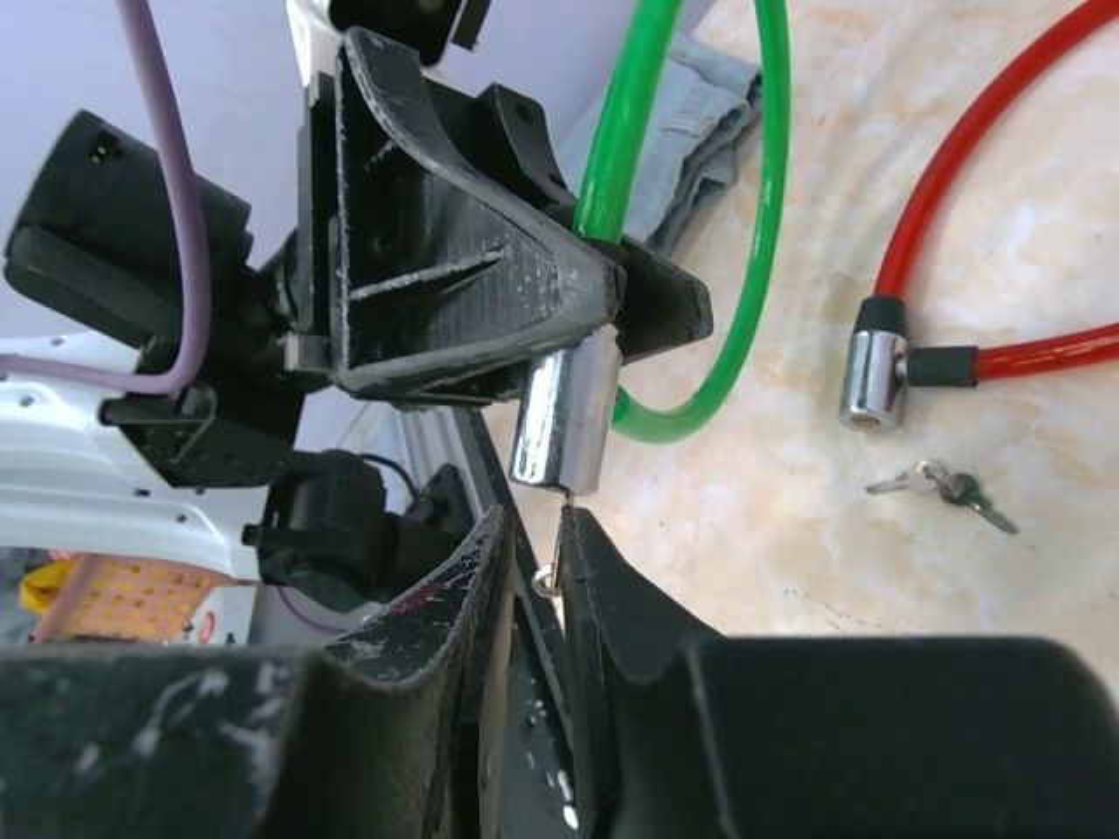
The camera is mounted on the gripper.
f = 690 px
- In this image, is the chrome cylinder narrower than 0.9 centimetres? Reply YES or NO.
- NO
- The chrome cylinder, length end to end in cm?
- 3.1 centimetres
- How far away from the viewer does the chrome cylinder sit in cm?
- 15.3 centimetres
